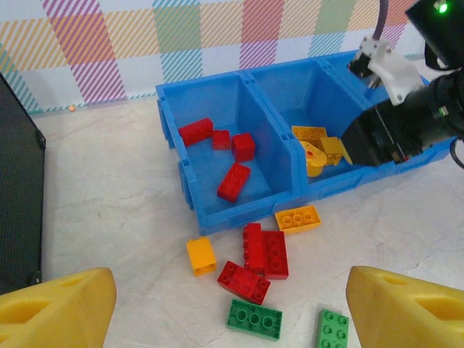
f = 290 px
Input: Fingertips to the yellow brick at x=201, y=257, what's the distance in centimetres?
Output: 29.2
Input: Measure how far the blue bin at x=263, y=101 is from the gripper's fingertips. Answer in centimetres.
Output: 38.8
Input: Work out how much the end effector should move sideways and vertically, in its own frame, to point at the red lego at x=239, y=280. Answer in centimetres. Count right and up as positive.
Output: (1.5, -21.2)
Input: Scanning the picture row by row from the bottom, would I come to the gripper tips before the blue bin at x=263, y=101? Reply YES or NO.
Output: YES
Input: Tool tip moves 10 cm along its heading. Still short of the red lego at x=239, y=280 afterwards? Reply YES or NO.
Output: YES
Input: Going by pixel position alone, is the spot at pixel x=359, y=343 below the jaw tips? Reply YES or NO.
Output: YES
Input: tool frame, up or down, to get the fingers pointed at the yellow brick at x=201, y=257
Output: down
